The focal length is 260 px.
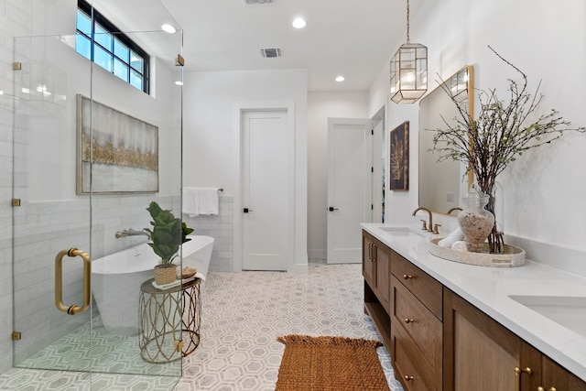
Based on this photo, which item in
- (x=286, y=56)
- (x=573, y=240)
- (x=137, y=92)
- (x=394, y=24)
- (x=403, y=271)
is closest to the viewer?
(x=573, y=240)

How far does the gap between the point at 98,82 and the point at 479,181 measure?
7.38 ft

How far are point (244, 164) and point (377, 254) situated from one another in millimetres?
2460

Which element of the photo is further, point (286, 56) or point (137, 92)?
point (286, 56)

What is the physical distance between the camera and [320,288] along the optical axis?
121 inches

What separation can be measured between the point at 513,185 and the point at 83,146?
2.57m

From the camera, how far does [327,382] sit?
1.57 m

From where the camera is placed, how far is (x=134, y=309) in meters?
1.62

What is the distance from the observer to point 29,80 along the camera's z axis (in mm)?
1637

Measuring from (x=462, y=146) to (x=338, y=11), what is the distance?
1.74m

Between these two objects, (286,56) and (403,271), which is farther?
(286,56)

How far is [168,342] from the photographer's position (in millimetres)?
1696

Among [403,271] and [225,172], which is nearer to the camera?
[403,271]

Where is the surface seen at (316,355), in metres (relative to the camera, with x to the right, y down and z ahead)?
(0.16, 1.12, 1.81)

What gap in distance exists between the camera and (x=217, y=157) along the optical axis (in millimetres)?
3711

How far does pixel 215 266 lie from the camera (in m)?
3.71

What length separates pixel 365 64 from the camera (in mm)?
3506

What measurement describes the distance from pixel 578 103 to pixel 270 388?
201cm

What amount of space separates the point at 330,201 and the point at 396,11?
252cm

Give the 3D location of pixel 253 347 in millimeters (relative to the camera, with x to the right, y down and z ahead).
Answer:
(-294, 1124, 1922)

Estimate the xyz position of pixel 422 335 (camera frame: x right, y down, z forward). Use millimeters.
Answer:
(574, 621, 1151)

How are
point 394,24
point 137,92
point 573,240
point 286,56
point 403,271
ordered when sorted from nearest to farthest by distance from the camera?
1. point 573,240
2. point 403,271
3. point 137,92
4. point 394,24
5. point 286,56

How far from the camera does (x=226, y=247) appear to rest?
369cm
